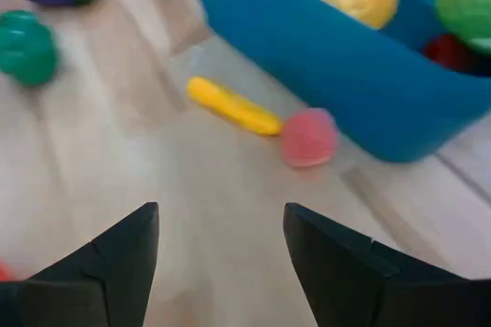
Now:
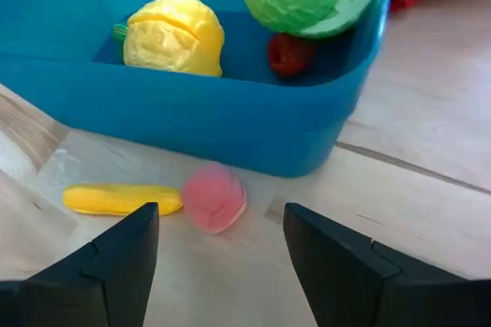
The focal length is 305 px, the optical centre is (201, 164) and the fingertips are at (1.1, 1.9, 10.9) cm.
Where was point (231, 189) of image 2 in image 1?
[329, 138]
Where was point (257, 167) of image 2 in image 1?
[353, 133]
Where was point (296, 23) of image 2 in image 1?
[474, 29]
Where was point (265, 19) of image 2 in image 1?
[445, 13]
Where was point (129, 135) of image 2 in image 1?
[258, 57]
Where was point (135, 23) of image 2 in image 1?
out of view
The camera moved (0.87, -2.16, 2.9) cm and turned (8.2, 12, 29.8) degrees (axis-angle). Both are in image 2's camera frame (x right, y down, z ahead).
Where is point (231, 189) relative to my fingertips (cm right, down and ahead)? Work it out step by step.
In image 1: (329, 138)
Lens distortion: small
Corrected for the turn = (329, 138) rotated by (-8.2, -12, -29.8) degrees = (244, 140)
Disparity in y = 140 − 189 = -49 px
Pixels from centre = 140 − 164 = -24 px
Depth = (focal length × move down − pixels from centre × move ahead) ÷ disparity = (305 × (-2.16) − (-24) × 2.9) ÷ (-49) = (-658.8 − (-69.6)) ÷ (-49) = -589.2 ÷ (-49) = 12.0 cm
Right of the camera = (x − centre x) × depth ÷ focal length = (231 − 201) × 12.0 ÷ 305 = 1.2 cm
Down from the camera = (y − centre y) × depth ÷ focal length = (189 − 164) × 12.0 ÷ 305 = 1.0 cm
From the fingertips = (right, down, depth) − fingertips = (1.2, 1.0, 12.0) − (1.1, 1.9, 10.9) = (0.1, -0.9, 1.1) cm
Between the fingers? maybe
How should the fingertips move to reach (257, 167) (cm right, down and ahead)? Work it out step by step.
In image 1: (353, 133)
Lens distortion: small
Corrected for the turn = (353, 133) rotated by (-8.2, -12, -29.8) degrees = (259, 126)
Disparity in y = 126 − 167 = -41 px
Pixels from centre = 126 − 164 = -38 px
Depth = (focal length × move down − pixels from centre × move ahead) ÷ disparity = (305 × (-2.16) − (-38) × 2.9) ÷ (-41) = (-658.8 − (-110.2)) ÷ (-41) = -548.6 ÷ (-41) = 13.4 cm
Right of the camera = (x − centre x) × depth ÷ focal length = (257 − 201) × 13.4 ÷ 305 = 2.5 cm
Down from the camera = (y − centre y) × depth ÷ focal length = (167 − 164) × 13.4 ÷ 305 = 0.1 cm
From the fingertips = (right, down, depth) − fingertips = (2.5, 0.1, 13.4) − (1.1, 1.9, 10.9) = (1.4, -1.8, 2.5) cm
Between the fingers? no
